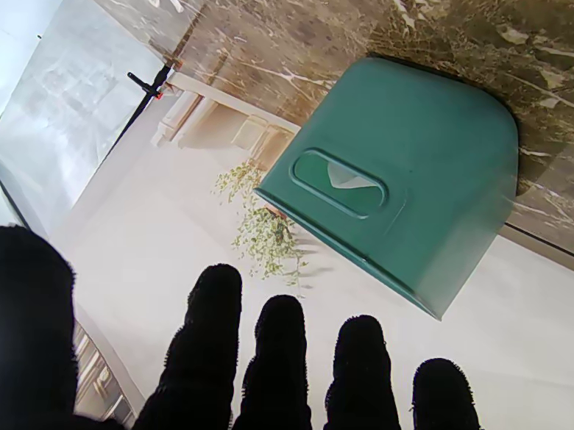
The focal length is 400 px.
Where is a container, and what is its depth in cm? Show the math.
Pixel: (395, 180)
Edge pixels: (345, 257), (465, 84)
Apparent size = sqrt((465 - 345)^2 + (257 - 84)^2) = 211 px
Physical size: about 14.6 cm
Distance = focal length * physical size / apparent size = 400 * 14.6 / 211 = 27.7 cm
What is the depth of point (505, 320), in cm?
53.9
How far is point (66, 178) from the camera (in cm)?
187.8
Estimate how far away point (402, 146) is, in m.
0.28
